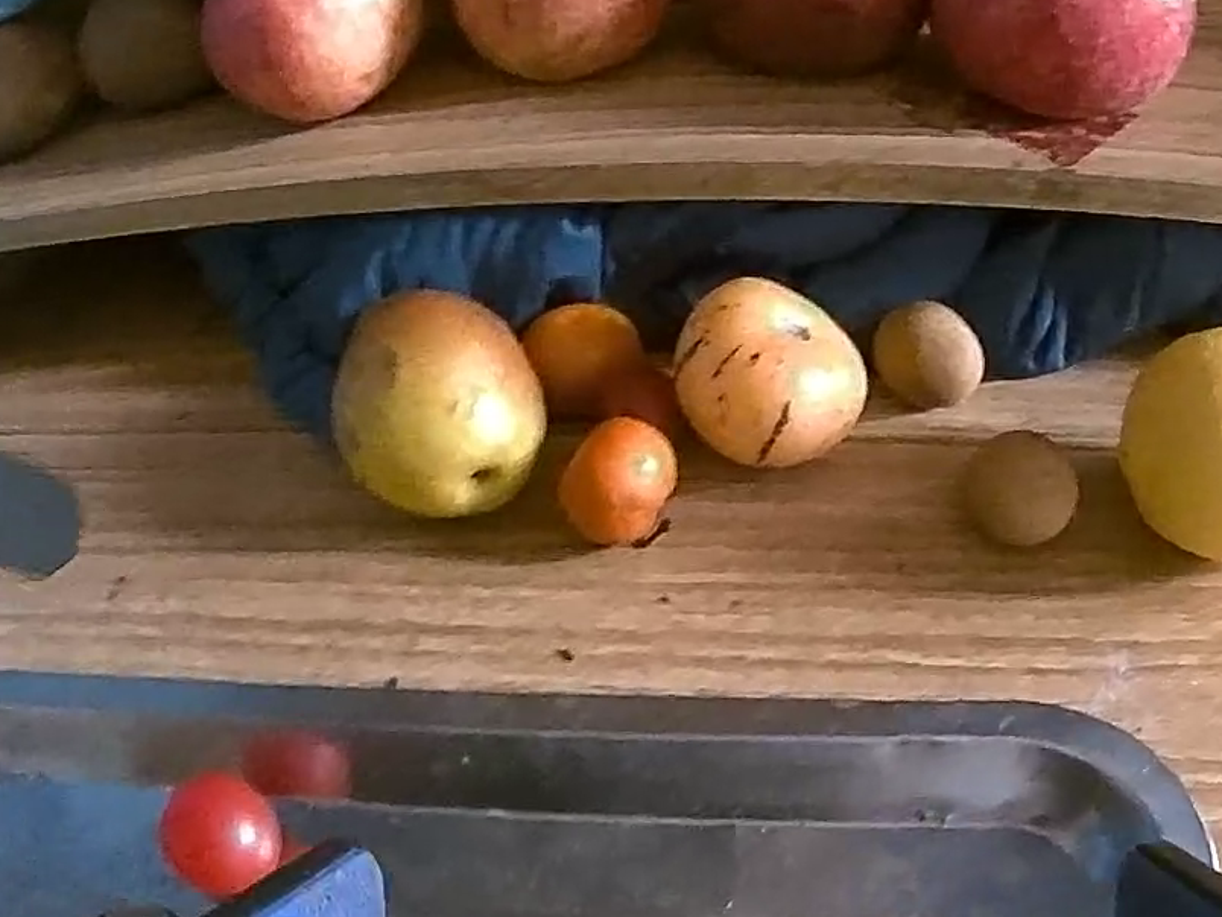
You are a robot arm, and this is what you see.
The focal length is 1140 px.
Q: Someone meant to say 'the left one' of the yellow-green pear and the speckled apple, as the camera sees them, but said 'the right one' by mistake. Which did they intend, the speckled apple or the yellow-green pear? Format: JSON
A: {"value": "the yellow-green pear"}
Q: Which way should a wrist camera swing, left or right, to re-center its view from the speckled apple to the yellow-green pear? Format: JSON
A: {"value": "left"}
